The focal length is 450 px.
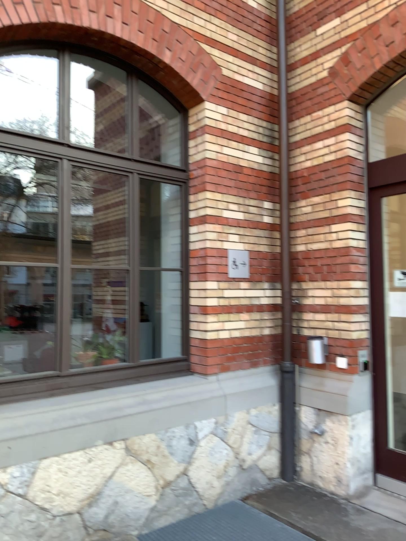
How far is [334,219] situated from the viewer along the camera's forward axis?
3.91 metres

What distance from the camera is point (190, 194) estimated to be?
12.3 feet

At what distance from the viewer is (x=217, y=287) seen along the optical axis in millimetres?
3867

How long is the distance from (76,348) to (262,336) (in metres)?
1.70

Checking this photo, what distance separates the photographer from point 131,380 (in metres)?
3.50

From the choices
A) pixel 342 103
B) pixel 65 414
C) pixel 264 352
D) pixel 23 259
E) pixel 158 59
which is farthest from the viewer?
pixel 264 352

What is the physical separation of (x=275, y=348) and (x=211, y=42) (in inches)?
112

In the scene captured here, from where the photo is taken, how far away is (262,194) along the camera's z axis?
14.0ft

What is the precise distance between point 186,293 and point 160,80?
1.83 m

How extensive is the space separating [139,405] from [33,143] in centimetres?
203

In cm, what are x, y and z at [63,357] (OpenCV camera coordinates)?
(-99, 66, 320)

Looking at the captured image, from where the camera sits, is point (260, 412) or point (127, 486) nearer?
point (127, 486)

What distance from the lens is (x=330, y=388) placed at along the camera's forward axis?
12.4 feet

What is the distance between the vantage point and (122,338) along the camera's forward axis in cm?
358

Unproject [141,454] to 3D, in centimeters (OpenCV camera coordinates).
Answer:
(-43, 136, 319)

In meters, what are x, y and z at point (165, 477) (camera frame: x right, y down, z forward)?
(-0.28, 1.58, 3.32)

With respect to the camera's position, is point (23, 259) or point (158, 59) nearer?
point (23, 259)

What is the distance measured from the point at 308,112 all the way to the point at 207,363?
2.46 metres

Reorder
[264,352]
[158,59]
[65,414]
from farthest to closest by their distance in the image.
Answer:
[264,352] > [158,59] > [65,414]

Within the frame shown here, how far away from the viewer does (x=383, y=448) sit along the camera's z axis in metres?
3.81

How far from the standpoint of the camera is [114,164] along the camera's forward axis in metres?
3.59

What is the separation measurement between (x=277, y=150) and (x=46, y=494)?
11.2ft

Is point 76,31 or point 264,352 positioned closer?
point 76,31
